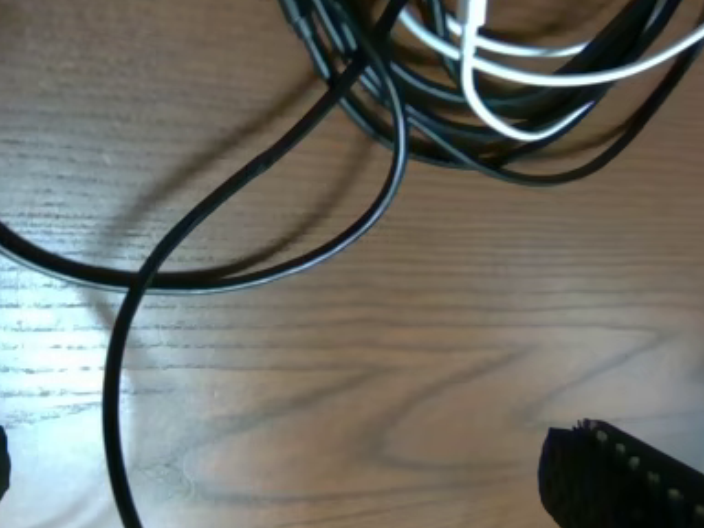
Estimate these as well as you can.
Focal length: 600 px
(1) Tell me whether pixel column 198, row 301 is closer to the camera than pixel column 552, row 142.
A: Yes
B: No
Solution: A
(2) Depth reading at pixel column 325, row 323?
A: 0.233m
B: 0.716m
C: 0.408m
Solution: A
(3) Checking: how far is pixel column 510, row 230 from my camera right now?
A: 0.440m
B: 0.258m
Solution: B
